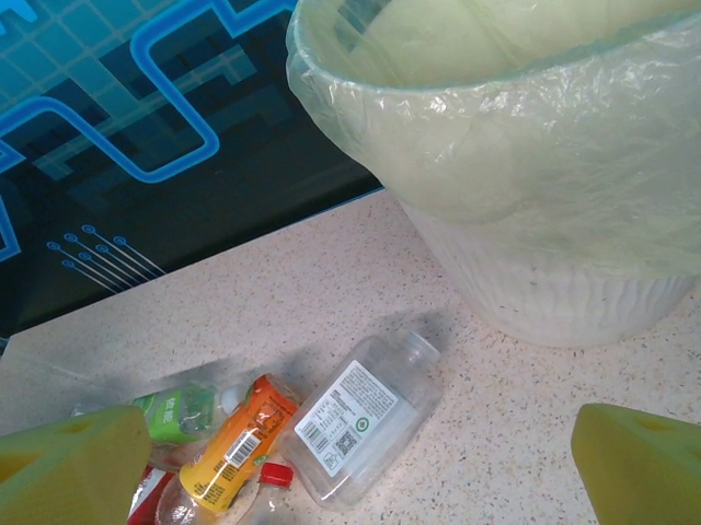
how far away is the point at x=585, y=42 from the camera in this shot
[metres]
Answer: It's roughly 0.340 m from the lens.
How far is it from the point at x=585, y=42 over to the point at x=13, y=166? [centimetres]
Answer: I get 63.1 cm.
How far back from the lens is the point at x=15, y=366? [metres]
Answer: 0.737 m or so.
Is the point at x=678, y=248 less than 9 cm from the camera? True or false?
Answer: False.
